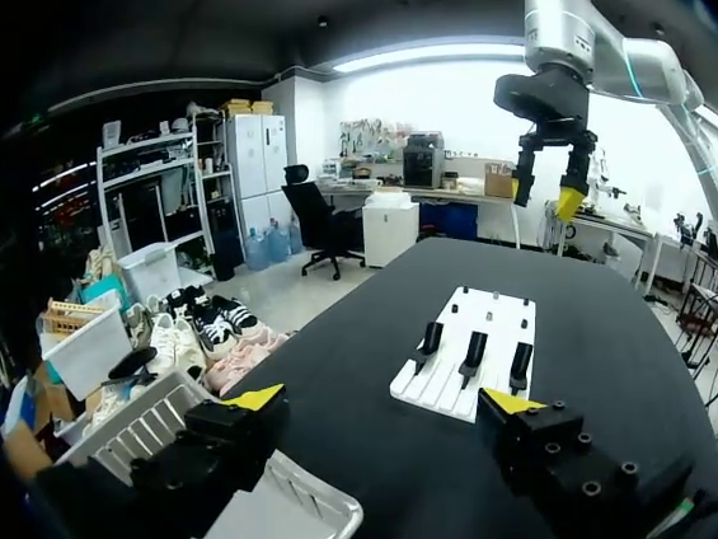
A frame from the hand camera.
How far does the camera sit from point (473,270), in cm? 60.6 centimeters
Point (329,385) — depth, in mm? 308 millimeters
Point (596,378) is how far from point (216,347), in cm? 90.7 centimeters
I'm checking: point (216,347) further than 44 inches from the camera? no
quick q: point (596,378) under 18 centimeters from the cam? no
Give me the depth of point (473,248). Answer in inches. 29.7 inches
